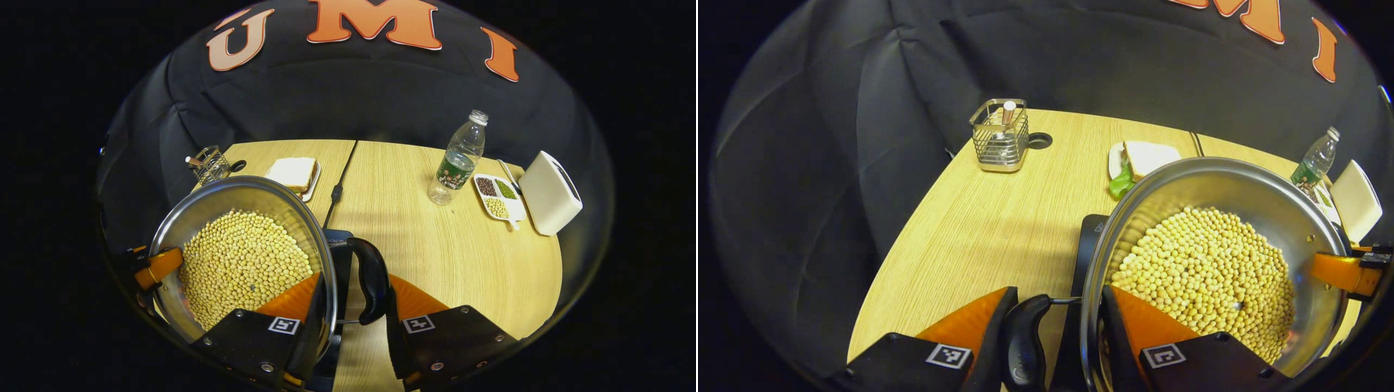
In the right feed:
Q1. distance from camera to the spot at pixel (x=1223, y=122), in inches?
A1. Close to 18.0 in.

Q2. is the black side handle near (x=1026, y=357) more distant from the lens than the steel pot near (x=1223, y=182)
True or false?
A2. False

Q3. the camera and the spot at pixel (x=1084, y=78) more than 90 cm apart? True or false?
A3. False

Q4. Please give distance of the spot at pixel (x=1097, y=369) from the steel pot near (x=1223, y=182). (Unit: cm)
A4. That's roughly 20.9 cm.

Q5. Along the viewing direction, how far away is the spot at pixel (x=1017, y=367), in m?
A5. Roughly 0.077 m from the viewpoint.

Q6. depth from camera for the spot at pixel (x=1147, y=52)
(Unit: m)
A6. Close to 0.387 m.

